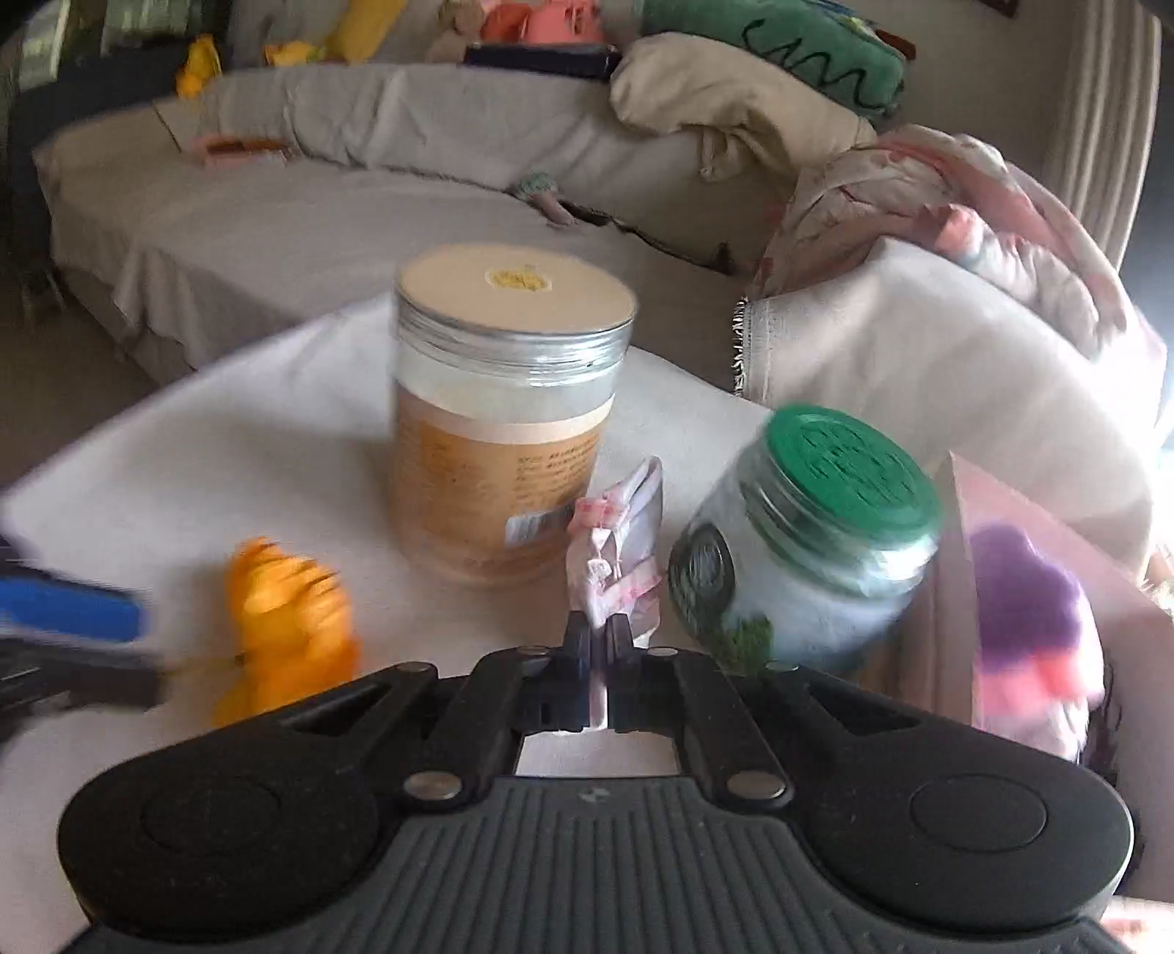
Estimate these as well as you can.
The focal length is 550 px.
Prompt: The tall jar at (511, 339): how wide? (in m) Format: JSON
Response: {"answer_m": 0.07}

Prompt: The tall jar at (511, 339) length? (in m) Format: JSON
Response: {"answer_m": 0.12}

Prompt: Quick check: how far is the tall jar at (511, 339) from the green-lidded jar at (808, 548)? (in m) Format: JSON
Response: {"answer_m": 0.10}

